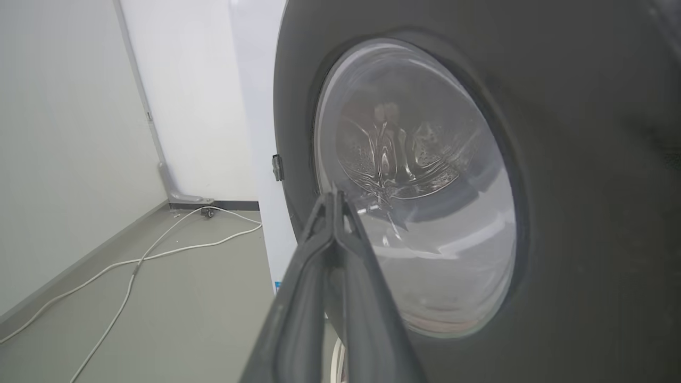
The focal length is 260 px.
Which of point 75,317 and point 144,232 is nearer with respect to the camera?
point 75,317

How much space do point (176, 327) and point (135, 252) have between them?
47.5 cm

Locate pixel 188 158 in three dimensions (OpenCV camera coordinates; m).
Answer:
(-0.673, -0.119, 1.159)

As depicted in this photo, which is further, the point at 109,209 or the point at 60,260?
the point at 109,209

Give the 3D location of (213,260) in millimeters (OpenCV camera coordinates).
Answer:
(-452, 272, 931)

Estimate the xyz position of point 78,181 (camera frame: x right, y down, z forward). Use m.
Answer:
(-0.851, -0.011, 0.816)

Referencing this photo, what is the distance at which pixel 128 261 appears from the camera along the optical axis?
932 millimetres

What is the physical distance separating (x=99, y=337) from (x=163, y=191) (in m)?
0.68

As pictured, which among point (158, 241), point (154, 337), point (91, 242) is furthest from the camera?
point (158, 241)

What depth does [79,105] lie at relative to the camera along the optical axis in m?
0.80

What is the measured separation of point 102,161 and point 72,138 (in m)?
0.13

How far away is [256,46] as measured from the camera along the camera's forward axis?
40.9cm

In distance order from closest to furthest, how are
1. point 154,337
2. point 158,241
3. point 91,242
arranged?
point 154,337 < point 91,242 < point 158,241

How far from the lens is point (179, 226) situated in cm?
113.8

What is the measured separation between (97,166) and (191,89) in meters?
0.43

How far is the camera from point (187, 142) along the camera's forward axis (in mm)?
1128

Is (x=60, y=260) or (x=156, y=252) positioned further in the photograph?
(x=156, y=252)

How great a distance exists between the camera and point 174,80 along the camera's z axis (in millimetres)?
1018

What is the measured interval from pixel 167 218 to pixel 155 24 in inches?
31.87

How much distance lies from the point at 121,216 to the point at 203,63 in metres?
0.67

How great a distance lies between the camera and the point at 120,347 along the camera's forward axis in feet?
2.08

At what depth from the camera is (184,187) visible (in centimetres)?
122.4

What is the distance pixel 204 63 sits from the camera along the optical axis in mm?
976
